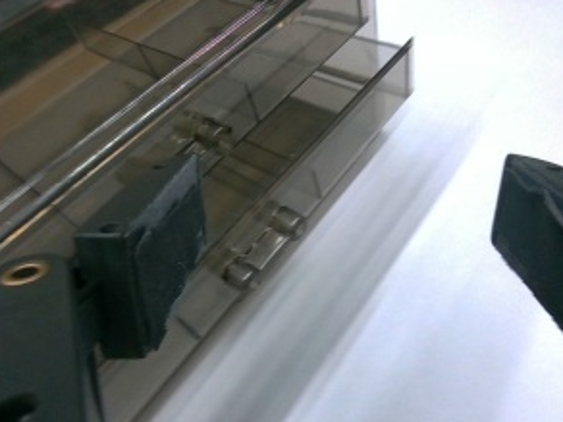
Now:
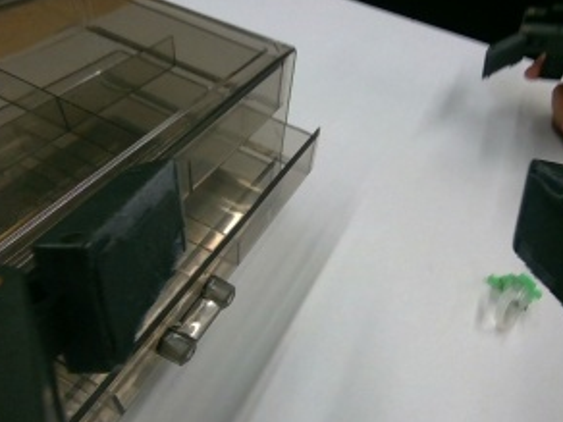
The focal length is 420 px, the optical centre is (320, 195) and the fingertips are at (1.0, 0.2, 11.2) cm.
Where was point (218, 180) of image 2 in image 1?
[294, 110]
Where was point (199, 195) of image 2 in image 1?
[272, 125]
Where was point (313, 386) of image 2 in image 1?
[413, 332]
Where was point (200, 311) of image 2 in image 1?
[267, 241]
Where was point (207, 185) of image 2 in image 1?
[279, 116]
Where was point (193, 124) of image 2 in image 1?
[236, 46]
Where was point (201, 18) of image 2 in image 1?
out of view
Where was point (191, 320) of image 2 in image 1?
[258, 250]
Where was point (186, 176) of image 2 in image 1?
[247, 103]
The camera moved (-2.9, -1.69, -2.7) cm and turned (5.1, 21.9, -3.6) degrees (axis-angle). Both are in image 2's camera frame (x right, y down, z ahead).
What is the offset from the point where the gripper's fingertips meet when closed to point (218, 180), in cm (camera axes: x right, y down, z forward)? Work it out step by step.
In image 1: (294, 110)
Lens distortion: small
Without the rotation = (294, 110) rotated by (-5.1, -21.9, 3.6) degrees = (127, 135)
Disparity in x = 127 − 218 = -91 px
Pixels from centre = 127 − 320 = -193 px
Depth = (focal length × move right − pixels from centre × move ahead) ÷ disparity = (420 × (-2.9) − (-193) × (-2.7)) ÷ (-91) = (-1218 − 521.1) ÷ (-91) = -1739.1 ÷ (-91) = 19.1 cm
Right of the camera = (x − centre x) × depth ÷ focal length = (218 − 320) × 19.1 ÷ 420 = -4.6 cm
Down from the camera = (y − centre y) × depth ÷ focal length = (180 − 195) × 19.1 ÷ 420 = -0.7 cm
Offset = (right, down, depth) − fingertips = (-4.6, -0.7, 19.1) − (1.0, 0.2, 11.2) = (-5.6, -0.9, 7.9) cm
Between the fingers? no
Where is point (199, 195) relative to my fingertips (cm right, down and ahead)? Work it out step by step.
In image 1: (272, 125)
Lens distortion: small
Without the rotation = (272, 125) rotated by (-5.1, -21.9, 3.6) degrees = (99, 148)
Disparity in x = 99 − 199 = -100 px
Pixels from centre = 99 − 320 = -221 px
Depth = (focal length × move right − pixels from centre × move ahead) ÷ disparity = (420 × (-2.9) − (-221) × (-2.7)) ÷ (-100) = (-1218 − 596.7) ÷ (-100) = -1814.7 ÷ (-100) = 18.1 cm
Right of the camera = (x − centre x) × depth ÷ focal length = (199 − 320) × 18.1 ÷ 420 = -5.2 cm
Down from the camera = (y − centre y) × depth ÷ focal length = (195 − 195) × 18.1 ÷ 420 = 0.0 cm
Offset = (right, down, depth) − fingertips = (-5.2, 0.0, 18.1) − (1.0, 0.2, 11.2) = (-6.2, -0.2, 6.9) cm
Between the fingers? no
